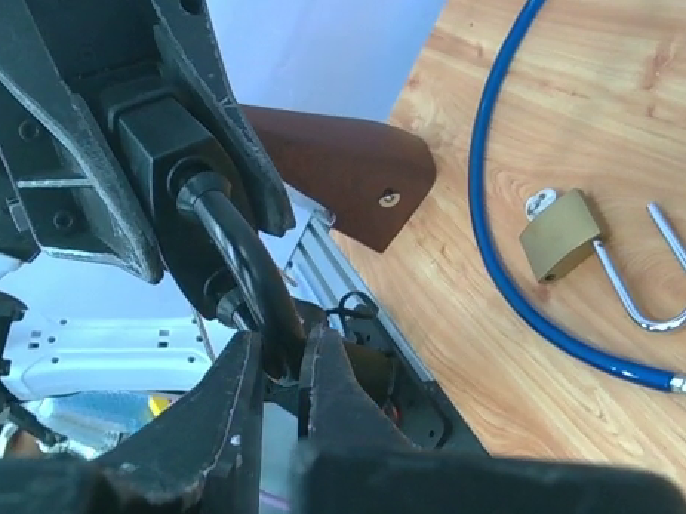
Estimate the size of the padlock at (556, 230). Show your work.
Real span ≈ 5.4 cm
Edges: (524, 249), (591, 211)
Span in the image = √((591 - 524)² + (249 - 211)²) = 77 px
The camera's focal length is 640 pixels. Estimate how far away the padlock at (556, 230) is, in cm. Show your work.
Depth = focal length × real span / span in the image = 640 × 5.4 / 77 = 44.9 cm
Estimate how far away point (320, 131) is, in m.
0.59
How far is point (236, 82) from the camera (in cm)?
72.5
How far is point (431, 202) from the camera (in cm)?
61.2
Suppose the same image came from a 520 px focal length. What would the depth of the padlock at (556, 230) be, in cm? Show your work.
Depth = focal length × real span / span in the image = 520 × 5.4 / 77 = 36.5 cm
